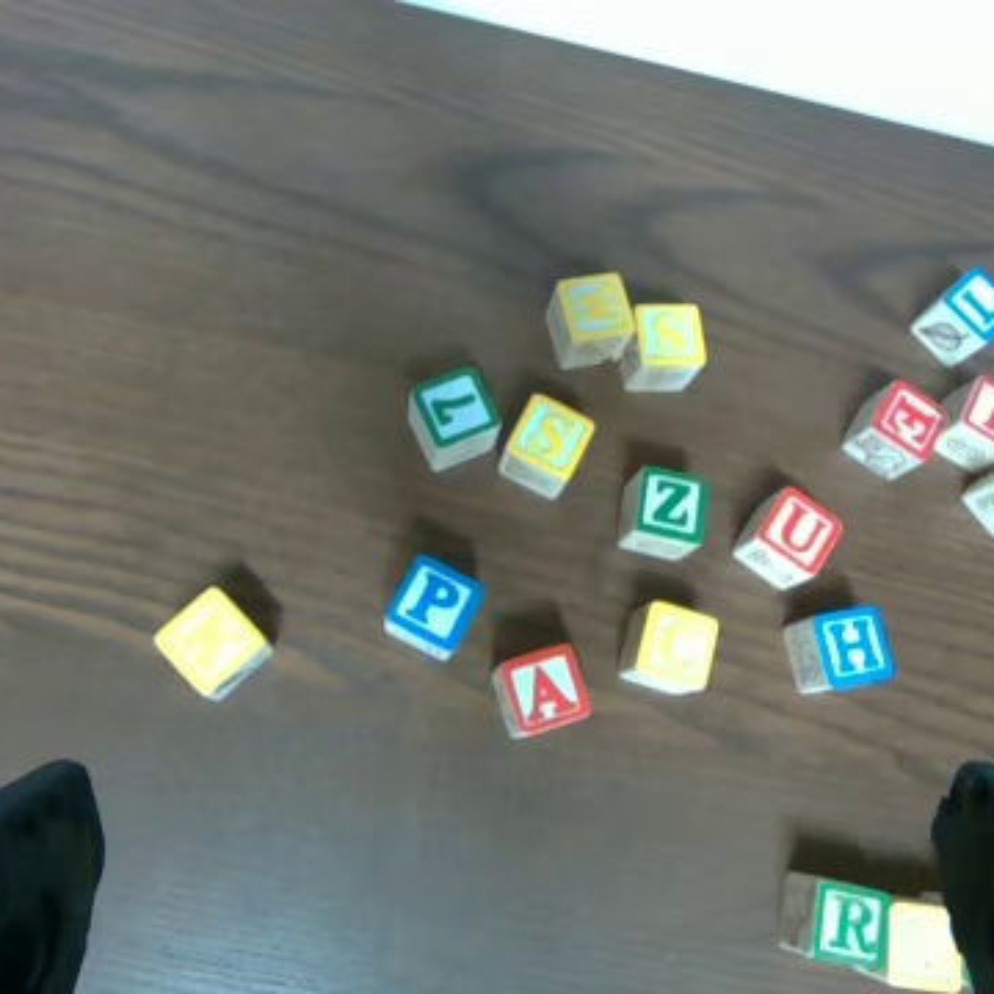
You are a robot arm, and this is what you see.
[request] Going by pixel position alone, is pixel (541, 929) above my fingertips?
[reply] no
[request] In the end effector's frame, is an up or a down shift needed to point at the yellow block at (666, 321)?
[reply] down
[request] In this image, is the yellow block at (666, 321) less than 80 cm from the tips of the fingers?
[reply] yes
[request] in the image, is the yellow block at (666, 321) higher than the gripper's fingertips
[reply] yes
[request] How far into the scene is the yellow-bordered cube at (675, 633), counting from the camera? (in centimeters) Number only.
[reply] 36.2
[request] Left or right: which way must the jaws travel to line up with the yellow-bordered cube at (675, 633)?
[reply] right
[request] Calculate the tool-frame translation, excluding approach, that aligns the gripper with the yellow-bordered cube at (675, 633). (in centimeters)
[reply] right 6.6, down 13.7
